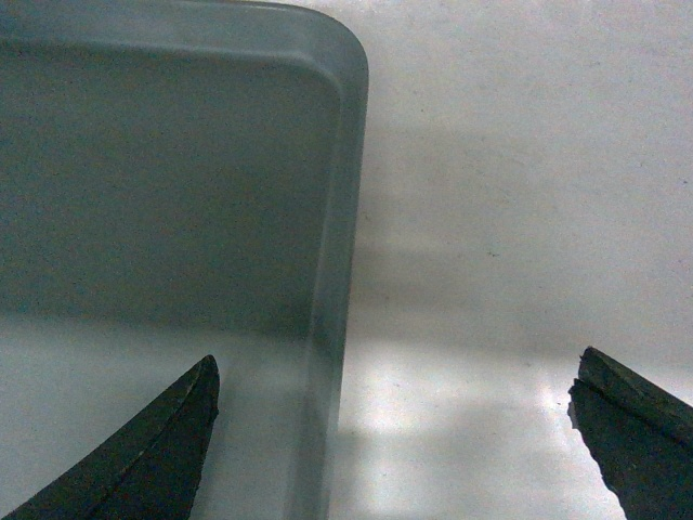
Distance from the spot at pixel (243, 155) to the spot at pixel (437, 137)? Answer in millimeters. 68 millimetres.
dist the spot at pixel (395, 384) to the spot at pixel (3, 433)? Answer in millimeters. 92 millimetres.
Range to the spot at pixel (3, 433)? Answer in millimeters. 98 millimetres.
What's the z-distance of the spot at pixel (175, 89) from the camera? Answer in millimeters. 158 millimetres.
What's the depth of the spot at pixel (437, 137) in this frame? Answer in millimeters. 154 millimetres.
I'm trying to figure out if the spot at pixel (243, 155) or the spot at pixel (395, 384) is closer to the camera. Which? The spot at pixel (395, 384).
